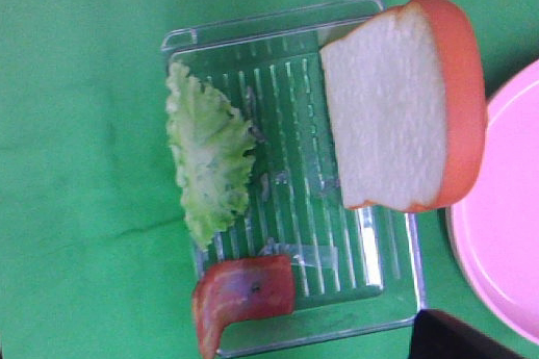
- Of the bread slice at 404,76 and the tray at 355,258, which would the gripper's fingertips have to travel farther to reach?
- The tray.
- To close up the space between the gripper and the pink plate at 493,224, which way should the gripper move sideways?
- Right.
- On screen, must the pink plate at 493,224 move down or up to reach the bread slice at 404,76?
- Up.
